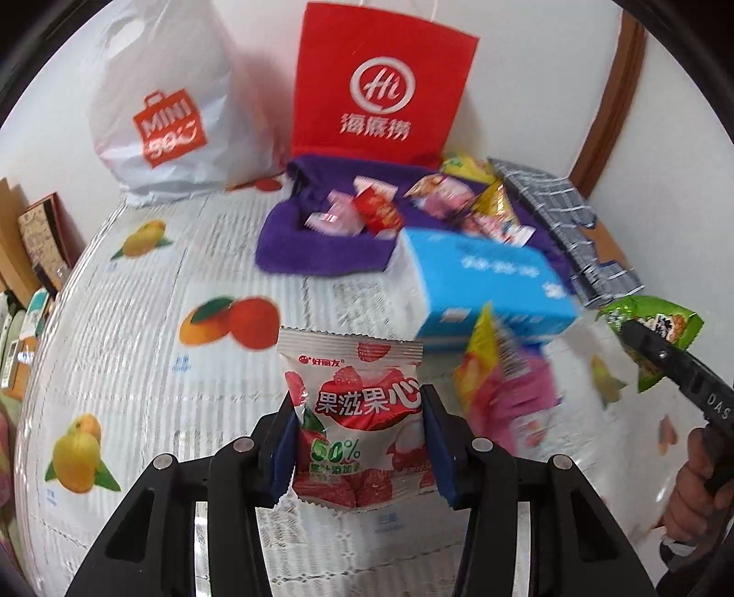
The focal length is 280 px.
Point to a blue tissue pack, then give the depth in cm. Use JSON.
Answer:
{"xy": [482, 285], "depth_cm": 18.5}

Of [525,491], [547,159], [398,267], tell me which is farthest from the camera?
[547,159]

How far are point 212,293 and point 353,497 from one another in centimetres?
19.9

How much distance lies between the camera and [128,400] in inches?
5.71

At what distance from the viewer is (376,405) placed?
97 millimetres

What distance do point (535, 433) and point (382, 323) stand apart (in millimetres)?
142

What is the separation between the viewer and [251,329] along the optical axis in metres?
0.203

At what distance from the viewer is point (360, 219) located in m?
0.271

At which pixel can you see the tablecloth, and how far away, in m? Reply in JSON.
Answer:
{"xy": [138, 322], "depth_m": 0.185}

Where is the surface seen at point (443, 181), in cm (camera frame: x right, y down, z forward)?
(10.1, -16.9, 30.8)

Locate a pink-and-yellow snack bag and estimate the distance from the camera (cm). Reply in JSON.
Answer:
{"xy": [505, 395], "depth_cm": 13.3}

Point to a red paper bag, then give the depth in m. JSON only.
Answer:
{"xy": [381, 87], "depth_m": 0.279}

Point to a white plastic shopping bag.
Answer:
(165,110)

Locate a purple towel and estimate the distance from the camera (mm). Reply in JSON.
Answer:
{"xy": [294, 239], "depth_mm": 224}

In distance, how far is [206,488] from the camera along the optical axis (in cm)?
6.1

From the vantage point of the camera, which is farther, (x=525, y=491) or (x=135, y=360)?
(x=135, y=360)

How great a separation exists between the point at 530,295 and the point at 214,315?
0.250 meters

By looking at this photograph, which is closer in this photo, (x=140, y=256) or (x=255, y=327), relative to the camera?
(x=255, y=327)

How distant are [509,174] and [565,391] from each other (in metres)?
0.368

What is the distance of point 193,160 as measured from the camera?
0.268 metres

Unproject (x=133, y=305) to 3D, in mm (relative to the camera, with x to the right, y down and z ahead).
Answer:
(-207, -12, 193)

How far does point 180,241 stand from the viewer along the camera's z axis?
0.251m

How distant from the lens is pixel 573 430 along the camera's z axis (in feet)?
0.591
